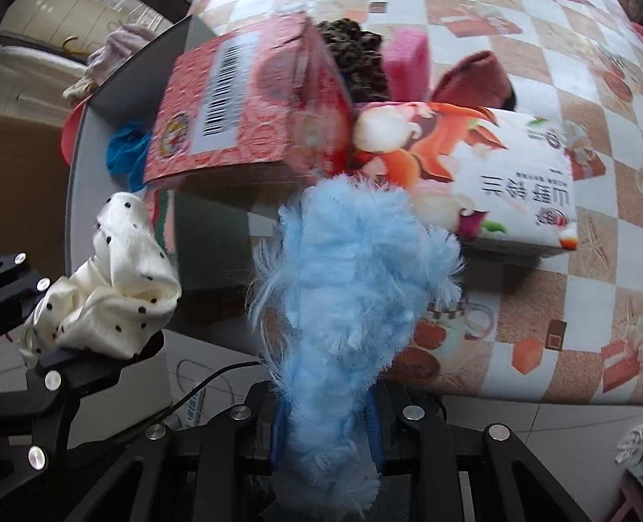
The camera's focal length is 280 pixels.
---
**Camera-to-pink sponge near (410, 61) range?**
about 15.3 cm

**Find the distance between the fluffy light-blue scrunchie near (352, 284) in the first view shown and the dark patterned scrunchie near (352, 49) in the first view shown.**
about 21.0 cm

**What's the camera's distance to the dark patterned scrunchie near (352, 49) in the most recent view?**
about 18.7 cm

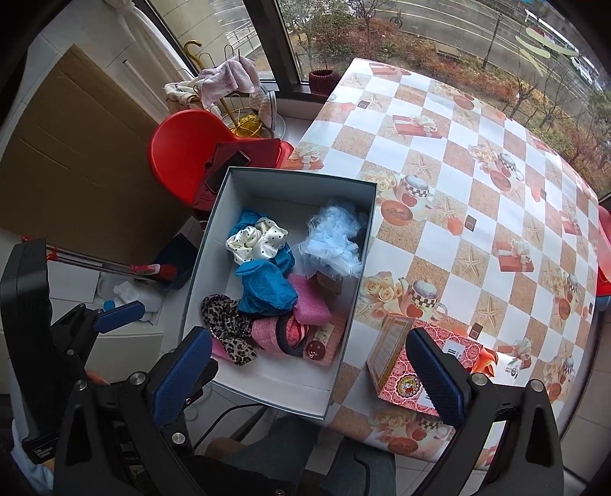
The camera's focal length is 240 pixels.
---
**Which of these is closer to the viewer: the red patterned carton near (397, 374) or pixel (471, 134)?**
the red patterned carton near (397, 374)

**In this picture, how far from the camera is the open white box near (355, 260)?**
about 26.0 cm

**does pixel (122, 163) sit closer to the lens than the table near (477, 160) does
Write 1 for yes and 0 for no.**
0

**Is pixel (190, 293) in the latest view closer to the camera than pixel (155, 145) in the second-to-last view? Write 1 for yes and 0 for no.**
0

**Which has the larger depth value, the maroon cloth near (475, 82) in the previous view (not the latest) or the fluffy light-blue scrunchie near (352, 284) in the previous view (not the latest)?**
the maroon cloth

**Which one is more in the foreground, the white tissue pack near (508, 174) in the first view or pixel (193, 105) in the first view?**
pixel (193, 105) in the first view

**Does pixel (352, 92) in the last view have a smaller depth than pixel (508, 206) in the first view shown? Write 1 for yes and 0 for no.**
0

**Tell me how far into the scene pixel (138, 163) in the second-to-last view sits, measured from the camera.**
about 26.4 cm

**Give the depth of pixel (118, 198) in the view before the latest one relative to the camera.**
about 8.3 cm

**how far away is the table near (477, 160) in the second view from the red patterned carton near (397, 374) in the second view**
about 41.7 cm

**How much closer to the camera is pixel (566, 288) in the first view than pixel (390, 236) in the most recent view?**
17.2 cm

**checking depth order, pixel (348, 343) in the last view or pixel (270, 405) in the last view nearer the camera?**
pixel (270, 405) in the last view

